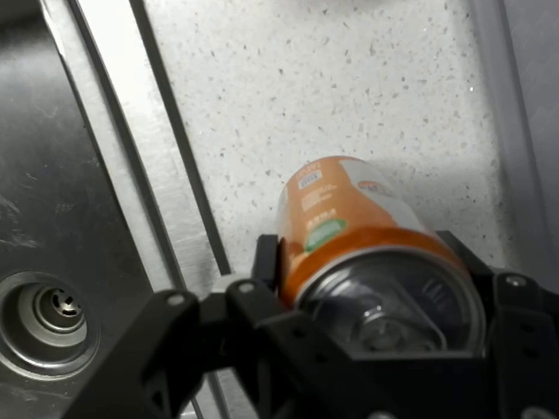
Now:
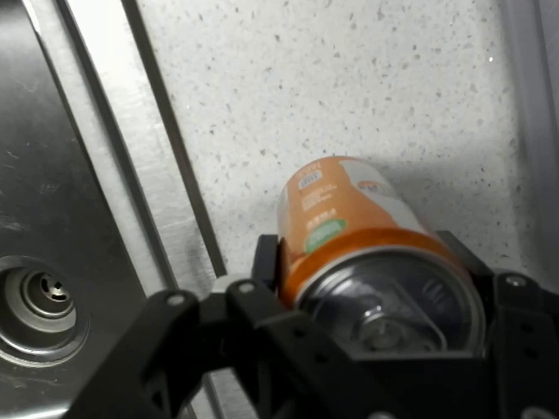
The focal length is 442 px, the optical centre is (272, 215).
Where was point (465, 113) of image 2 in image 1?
[450, 136]
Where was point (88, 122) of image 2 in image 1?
[110, 146]
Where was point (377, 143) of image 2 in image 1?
[371, 163]
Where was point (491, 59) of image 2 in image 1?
[472, 89]
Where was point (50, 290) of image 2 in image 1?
[61, 306]
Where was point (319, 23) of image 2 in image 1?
[318, 58]
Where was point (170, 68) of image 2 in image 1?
[184, 98]
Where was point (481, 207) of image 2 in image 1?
[467, 221]
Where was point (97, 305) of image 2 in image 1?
[107, 319]
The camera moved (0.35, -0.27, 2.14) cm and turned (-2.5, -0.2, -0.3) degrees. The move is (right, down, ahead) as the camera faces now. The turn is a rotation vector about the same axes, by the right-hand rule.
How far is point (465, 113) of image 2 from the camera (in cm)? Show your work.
Same point in image 1: (450, 136)
Lens distortion: small
Without the rotation = (450, 136) rotated by (2.5, 0.2, 0.3) degrees = (454, 117)
Parallax in x = 454 − 465 = -11 px
Pixels from centre = 454 − 272 = 182 px
Depth = (focal length × move right − pixels from centre × move ahead) / parallax = (442 × 0.35 − 182 × 2.14) / (-11) = (154.7 − 389.48) / (-11) = -234.78 / (-11) = 21.3 cm
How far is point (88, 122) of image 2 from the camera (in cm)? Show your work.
Same point in image 1: (110, 146)
Lens distortion: small
Without the rotation = (110, 146) rotated by (2.5, 0.2, 0.3) degrees = (111, 125)
Parallax in x = 111 − 88 = 23 px
Pixels from centre = 111 − 272 = -161 px
Depth = (focal length × move right − pixels from centre × move ahead) / parallax = (442 × 0.35 − (-161) × 2.14) / 23 = (154.7 − (-344.54)) / 23 = 499.24 / 23 = 21.7 cm
